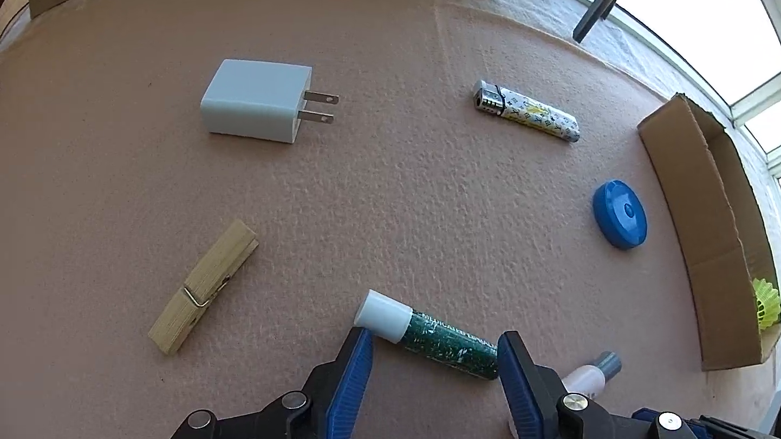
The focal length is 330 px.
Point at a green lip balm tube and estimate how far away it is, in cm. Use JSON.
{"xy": [392, 320], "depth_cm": 12.0}
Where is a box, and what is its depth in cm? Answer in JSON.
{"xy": [696, 161], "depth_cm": 21.7}
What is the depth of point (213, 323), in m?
0.107
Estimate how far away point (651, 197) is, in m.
0.247
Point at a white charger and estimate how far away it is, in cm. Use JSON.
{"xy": [251, 97], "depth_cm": 11.7}
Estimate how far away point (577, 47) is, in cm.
28.2
